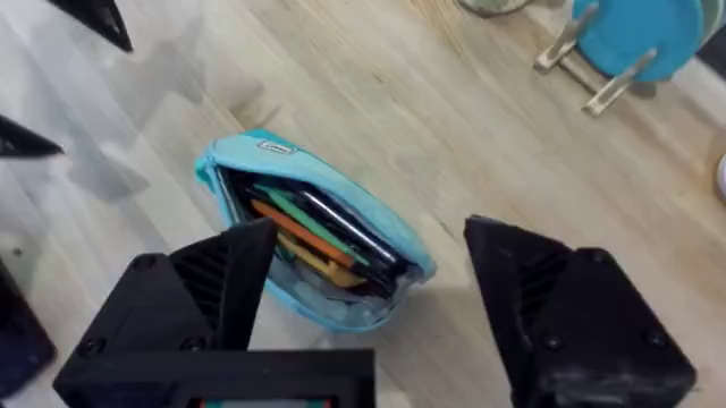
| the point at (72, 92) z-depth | 47.4cm |
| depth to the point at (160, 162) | 44.9cm |
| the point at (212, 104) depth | 45.8cm |
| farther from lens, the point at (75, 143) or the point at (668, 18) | the point at (75, 143) |
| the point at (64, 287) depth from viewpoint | 43.1cm |
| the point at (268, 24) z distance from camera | 47.2cm |
